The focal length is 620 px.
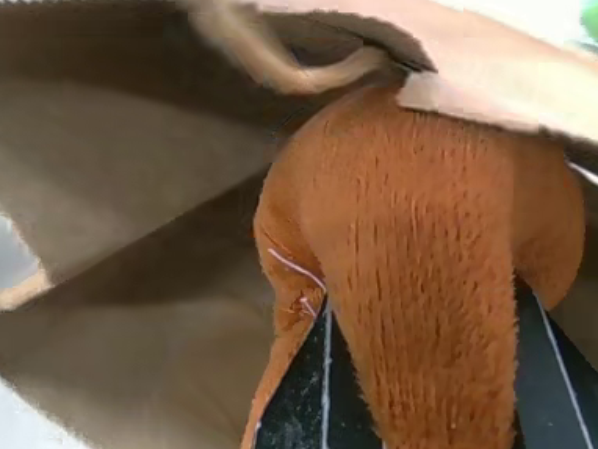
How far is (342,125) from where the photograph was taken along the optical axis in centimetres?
7.4

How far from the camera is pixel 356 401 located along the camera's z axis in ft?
0.200

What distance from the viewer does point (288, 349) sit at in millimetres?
97

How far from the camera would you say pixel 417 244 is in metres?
0.060

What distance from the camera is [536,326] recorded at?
66 millimetres

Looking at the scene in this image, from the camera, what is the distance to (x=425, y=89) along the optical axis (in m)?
0.073

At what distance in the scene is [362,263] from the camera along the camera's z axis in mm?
63

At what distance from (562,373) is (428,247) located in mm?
19

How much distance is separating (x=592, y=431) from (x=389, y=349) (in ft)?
0.068

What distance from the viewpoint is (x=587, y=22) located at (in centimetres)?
37.5

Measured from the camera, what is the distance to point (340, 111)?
0.077m

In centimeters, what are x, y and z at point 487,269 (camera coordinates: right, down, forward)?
(1.9, 0.5, 6.1)

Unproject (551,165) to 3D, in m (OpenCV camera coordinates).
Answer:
(0.032, -0.008, 0.076)

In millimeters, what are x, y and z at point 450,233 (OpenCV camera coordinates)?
(15, 1, 61)

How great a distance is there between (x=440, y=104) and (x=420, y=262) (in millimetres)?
21

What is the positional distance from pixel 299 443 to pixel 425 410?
13 mm
